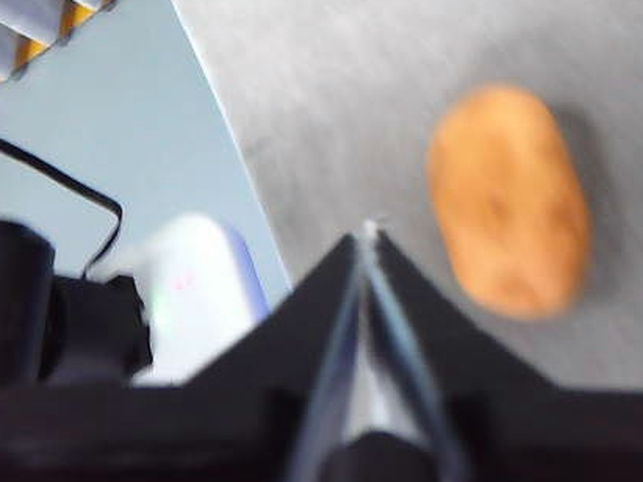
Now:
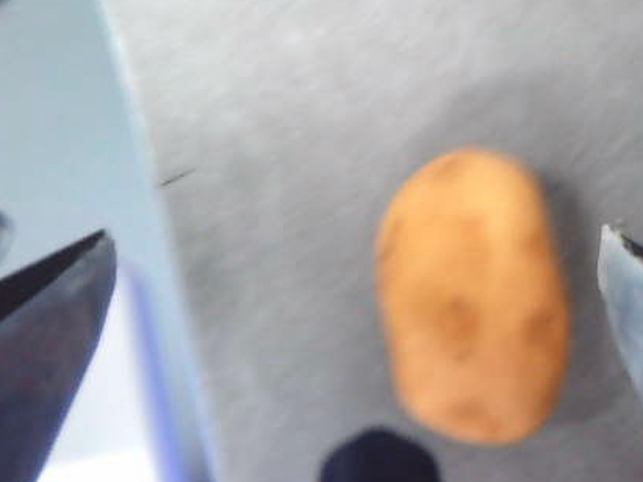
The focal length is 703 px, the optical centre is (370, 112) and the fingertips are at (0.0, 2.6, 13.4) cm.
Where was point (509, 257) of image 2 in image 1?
[530, 161]
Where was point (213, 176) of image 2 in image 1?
[287, 143]
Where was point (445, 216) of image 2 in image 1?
[476, 136]
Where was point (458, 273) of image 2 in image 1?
[491, 178]
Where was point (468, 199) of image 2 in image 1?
[494, 121]
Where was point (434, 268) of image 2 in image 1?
[471, 177]
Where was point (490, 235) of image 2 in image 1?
[513, 147]
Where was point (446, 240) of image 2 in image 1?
[479, 154]
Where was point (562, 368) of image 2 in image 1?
[584, 246]
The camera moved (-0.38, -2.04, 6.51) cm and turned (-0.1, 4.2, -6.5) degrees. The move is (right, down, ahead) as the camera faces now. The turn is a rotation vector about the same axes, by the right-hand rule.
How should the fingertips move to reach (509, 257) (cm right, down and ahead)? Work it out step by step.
In image 1: (530, 161)
Lens distortion: small
Corrected for the turn = (530, 161) rotated by (0.1, -4.2, 6.5) degrees = (470, 174)
Disparity in y = 174 - 257 = -83 px
Pixels from centre = 174 - 112 = 62 px
Depth = (focal length * move down - pixels from centre * move ahead) / disparity = (703 * (-2.04) - 62 * 6.51) / (-83) = (-1434.12 - 403.62) / (-83) = -1837.74 / (-83) = 22.1 cm
Right of the camera = (x - centre x) * depth / focal length = (509 - 370) * 22.1 / 703 = 4.4 cm
Down from the camera = (y - centre y) * depth / focal length = (257 - 112) * 22.1 / 703 = 4.6 cm
Offset = (right, down, depth) - fingertips = (4.4, 4.6, 22.1) - (0.0, 2.6, 13.4) = (4.4, 2.0, 8.7) cm
Would closing now pinch that exact spot? no
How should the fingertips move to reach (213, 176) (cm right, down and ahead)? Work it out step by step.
In image 1: (287, 143)
Lens distortion: small
Corrected for the turn = (287, 143) rotated by (0.1, -4.2, 6.5) degrees = (231, 129)
Disparity in y = 129 - 176 = -47 px
Pixels from centre = 129 - 112 = 17 px
Depth = (focal length * move down - pixels from centre * move ahead) / disparity = (703 * (-2.04) - 17 * 6.51) / (-47) = (-1434.12 - 110.67) / (-47) = -1544.79 / (-47) = 32.9 cm
Right of the camera = (x - centre x) * depth / focal length = (213 - 370) * 32.9 / 703 = -7.3 cm
Down from the camera = (y - centre y) * depth / focal length = (176 - 112) * 32.9 / 703 = 3.0 cm
Offset = (right, down, depth) - fingertips = (-7.3, 3.0, 32.9) - (0.0, 2.6, 13.4) = (-7.3, 0.4, 19.5) cm
Would closing now pinch that exact spot? no
